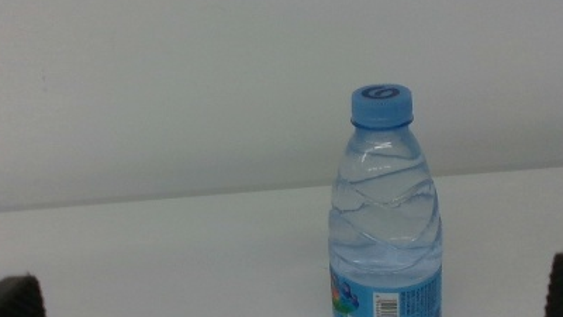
If you set the bottle next to the blue cap at column 382, row 100 on a table, which would be smaller?
=> The blue cap.
On the screen, which way vertically is the blue cap at column 382, row 100 from the bottle? Up or down?
=> Up.
which direction does the bottle have to move sideways to be centered in the pic?
=> Left.
